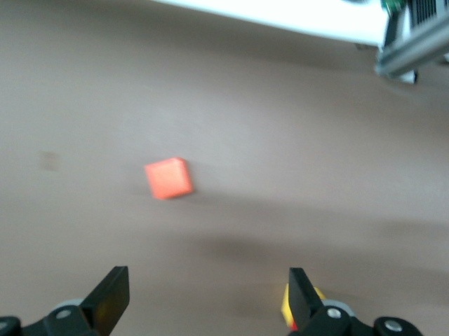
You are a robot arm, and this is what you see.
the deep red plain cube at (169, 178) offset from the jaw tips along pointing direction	22.4 centimeters.
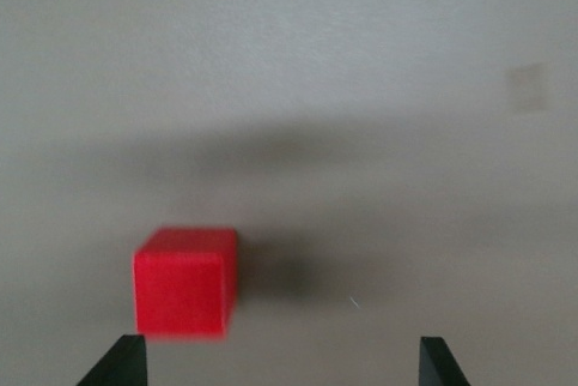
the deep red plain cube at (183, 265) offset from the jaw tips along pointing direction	7.8 centimeters.
